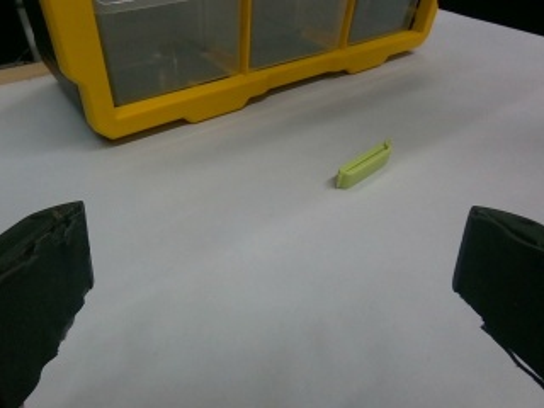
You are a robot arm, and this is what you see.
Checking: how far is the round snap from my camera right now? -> not in view
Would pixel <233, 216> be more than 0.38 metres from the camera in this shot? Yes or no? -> no
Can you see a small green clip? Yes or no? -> yes
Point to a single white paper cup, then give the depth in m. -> single white paper cup not found
